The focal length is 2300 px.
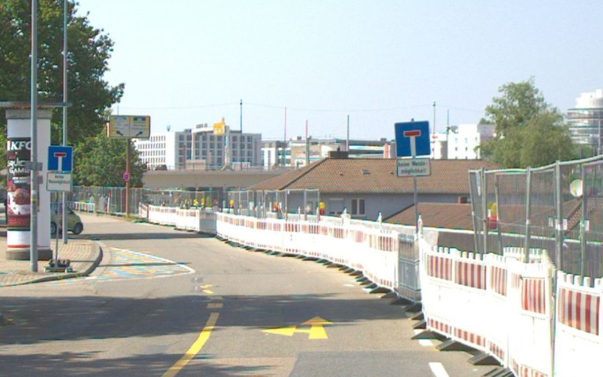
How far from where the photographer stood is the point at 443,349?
1010 inches

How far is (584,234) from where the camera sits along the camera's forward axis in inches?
817

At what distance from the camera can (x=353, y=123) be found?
1554 inches

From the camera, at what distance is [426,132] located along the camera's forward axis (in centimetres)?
3954

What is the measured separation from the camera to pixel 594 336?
51.6 ft

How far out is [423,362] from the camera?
23407mm

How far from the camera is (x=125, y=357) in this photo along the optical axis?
2501 cm

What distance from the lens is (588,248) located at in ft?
66.3

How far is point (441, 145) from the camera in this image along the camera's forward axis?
1557 inches
